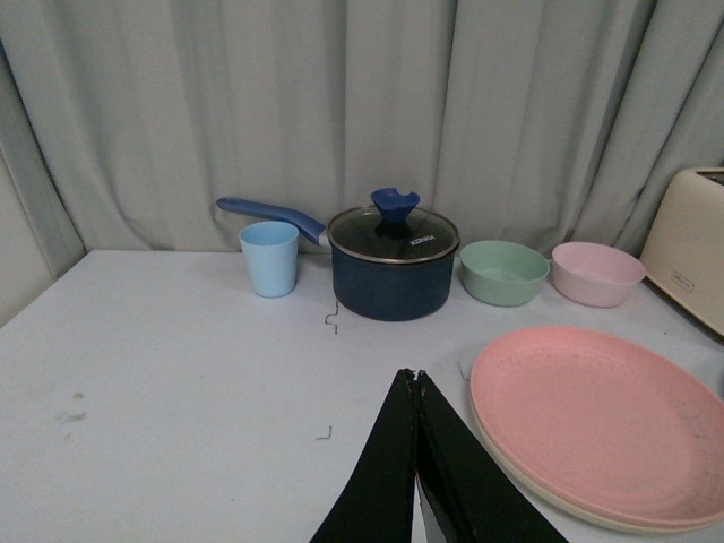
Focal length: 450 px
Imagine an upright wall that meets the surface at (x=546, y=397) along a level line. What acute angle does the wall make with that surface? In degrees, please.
89

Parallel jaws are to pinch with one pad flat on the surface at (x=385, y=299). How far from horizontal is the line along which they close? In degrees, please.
6

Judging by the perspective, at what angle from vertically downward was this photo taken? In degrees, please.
60

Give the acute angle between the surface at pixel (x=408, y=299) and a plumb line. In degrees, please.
6

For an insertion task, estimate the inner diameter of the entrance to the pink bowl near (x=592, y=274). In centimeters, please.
11.2

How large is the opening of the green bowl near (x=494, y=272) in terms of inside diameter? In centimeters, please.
11.2

